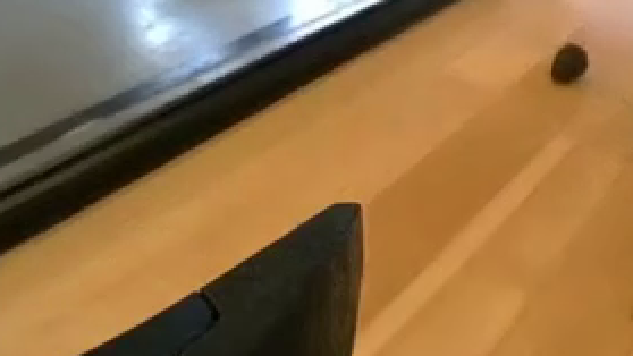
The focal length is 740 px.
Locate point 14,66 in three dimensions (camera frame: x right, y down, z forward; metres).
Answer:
(-0.837, -0.322, 2.234)

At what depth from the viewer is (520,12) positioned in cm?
55.2

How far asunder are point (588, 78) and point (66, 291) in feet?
1.098

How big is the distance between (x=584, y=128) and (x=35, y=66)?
2.066 metres

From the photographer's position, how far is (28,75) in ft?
7.176

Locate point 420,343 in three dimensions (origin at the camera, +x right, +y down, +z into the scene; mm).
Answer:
(42, 64, 290)

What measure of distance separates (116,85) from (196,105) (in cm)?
183.5

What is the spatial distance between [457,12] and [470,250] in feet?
0.890

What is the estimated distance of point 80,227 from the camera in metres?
0.345

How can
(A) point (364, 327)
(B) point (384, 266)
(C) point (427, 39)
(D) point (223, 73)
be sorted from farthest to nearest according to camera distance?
(C) point (427, 39) → (D) point (223, 73) → (B) point (384, 266) → (A) point (364, 327)

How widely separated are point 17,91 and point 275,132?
188.4 cm

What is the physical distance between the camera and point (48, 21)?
8.087ft

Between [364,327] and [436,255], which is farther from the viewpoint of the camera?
[436,255]

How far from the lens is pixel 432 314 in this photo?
302 mm

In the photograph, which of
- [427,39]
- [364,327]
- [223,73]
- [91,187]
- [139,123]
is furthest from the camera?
[427,39]

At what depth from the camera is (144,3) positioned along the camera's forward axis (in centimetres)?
259.1

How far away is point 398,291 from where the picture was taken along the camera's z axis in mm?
313

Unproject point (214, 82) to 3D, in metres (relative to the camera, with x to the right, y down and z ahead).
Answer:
(-0.054, -0.053, 0.419)

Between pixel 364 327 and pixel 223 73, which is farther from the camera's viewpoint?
pixel 223 73

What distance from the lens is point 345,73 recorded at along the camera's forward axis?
1.525ft

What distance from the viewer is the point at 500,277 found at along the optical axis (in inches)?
12.53

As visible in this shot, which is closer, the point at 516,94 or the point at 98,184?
the point at 98,184

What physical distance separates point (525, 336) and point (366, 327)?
6.3 centimetres
